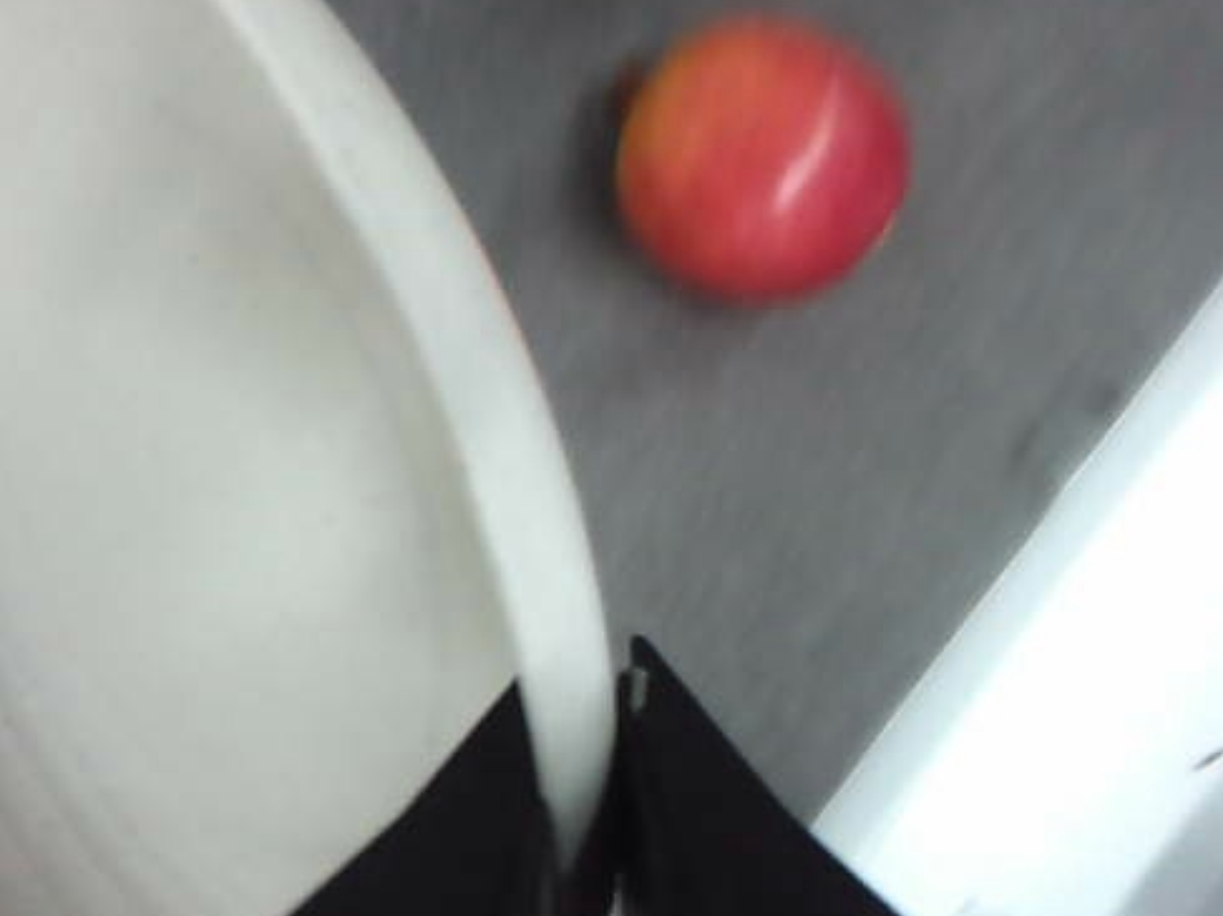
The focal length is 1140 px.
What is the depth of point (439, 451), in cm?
13.3
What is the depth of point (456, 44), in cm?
37.5
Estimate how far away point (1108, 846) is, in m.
0.344
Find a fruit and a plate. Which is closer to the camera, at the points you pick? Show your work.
Fruit: at (766, 134), depth: about 29.6 cm
Plate: at (162, 446), depth: about 16.5 cm
Depths: 16.5 < 29.6
Closer to the camera: plate
